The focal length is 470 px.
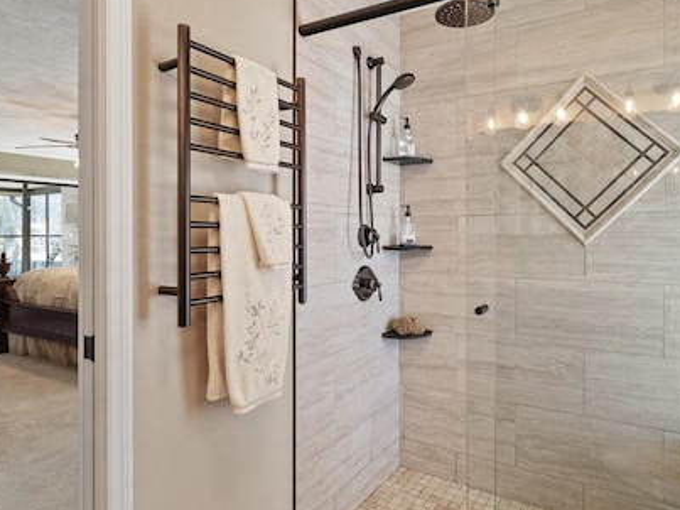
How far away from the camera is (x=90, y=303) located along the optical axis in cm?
135

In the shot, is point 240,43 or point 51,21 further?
point 51,21

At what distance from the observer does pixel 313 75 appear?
6.47 feet

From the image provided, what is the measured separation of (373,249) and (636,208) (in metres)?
1.22

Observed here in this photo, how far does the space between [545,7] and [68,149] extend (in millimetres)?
6922

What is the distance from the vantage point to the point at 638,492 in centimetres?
179

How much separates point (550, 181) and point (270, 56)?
4.00 ft

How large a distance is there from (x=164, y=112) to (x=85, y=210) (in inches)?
13.9

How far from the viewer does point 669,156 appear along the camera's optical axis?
1598mm

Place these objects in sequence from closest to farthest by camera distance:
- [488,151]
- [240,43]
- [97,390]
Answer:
[97,390]
[240,43]
[488,151]

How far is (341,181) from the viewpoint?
218 centimetres

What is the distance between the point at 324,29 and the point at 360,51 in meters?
0.49

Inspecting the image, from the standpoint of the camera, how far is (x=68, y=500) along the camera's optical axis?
2523mm

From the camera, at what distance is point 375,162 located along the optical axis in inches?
93.6

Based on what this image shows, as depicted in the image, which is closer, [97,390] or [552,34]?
[97,390]

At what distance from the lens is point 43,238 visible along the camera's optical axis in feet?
25.7

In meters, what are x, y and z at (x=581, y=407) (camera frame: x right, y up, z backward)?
(0.99, -0.62, -1.83)

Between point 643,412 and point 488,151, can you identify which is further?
point 488,151

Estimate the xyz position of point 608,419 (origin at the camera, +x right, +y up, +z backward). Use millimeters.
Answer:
(1081, -658, -1798)

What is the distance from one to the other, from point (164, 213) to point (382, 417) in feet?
5.42

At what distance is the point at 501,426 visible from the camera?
80.1 inches

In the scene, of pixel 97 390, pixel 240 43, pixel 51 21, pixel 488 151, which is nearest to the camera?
pixel 97 390

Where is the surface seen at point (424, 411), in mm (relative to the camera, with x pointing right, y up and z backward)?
(482, -860, -2605)
